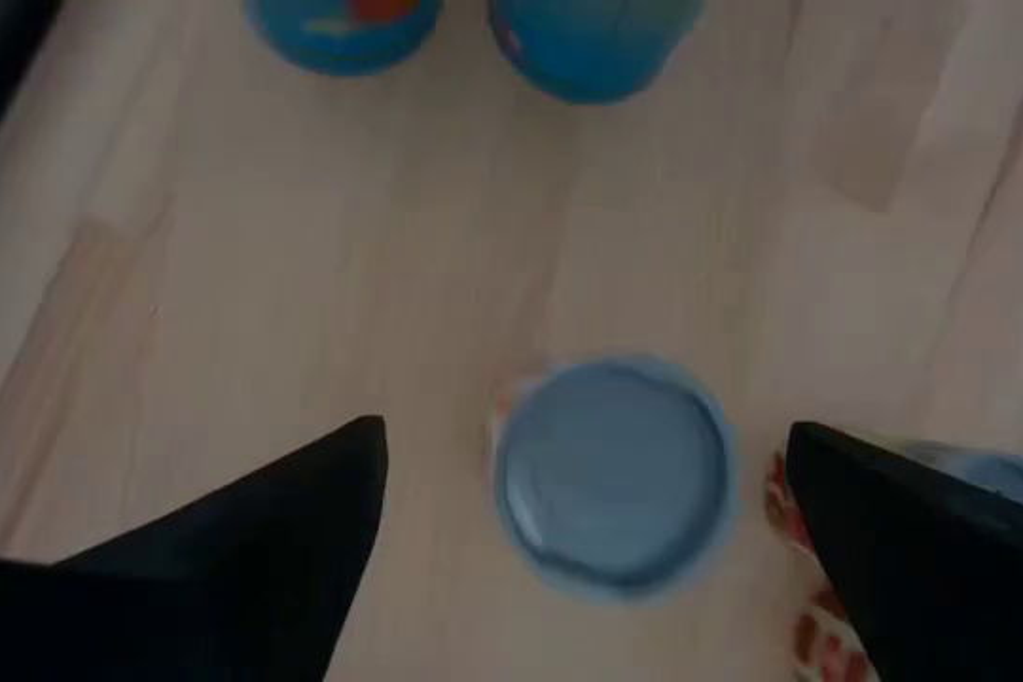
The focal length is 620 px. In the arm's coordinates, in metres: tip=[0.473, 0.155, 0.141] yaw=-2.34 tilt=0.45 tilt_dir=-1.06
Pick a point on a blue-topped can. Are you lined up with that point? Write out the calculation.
Blue-topped can: pixel (616, 476)
Spot straight below the gripper: (561, 437)
Gap right in the picture ~ 0.015 m
Gap up in the picture ~ -0.011 m
Picture right, in the arm's axes = (cos(yaw), sin(yaw)) = (cos(-2.34), sin(-2.34)) = (-0.696, -0.718)
Picture up, in the arm's axes = (-sin(yaw), cos(yaw)) = (0.718, -0.696)
Move = gap right * picture right + gap up * picture up = 0.015 * (-0.696, -0.718) + (-0.011) * (0.718, -0.696) = (-0.018, -0.003) m
Target = tip + move = (0.473, 0.155) + (-0.018, -0.003) = (0.455, 0.152) m
Length of the move = sqrt((-0.018)**2 + (-0.003)**2) = 0.018 m
Lined up (within 0.02 m)? 0.018 < 0.02, so yes
